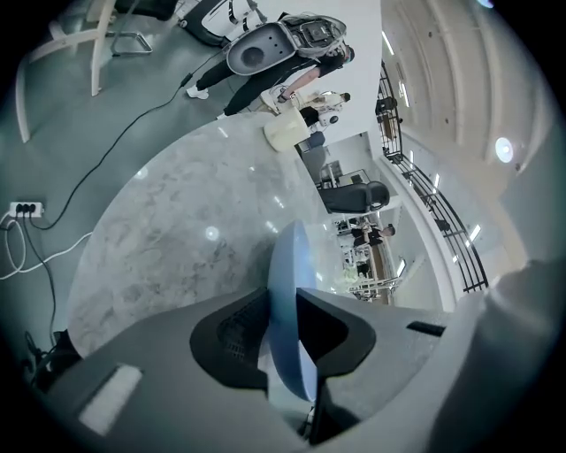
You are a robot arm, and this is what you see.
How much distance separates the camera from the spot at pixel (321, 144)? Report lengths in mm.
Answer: roughly 3001 millimeters
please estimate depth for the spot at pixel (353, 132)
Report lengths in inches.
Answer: roughly 109.6 inches
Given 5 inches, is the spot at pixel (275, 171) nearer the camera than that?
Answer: no
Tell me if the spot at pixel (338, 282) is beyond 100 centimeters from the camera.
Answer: no
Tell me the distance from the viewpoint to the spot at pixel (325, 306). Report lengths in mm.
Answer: roughly 70 millimeters
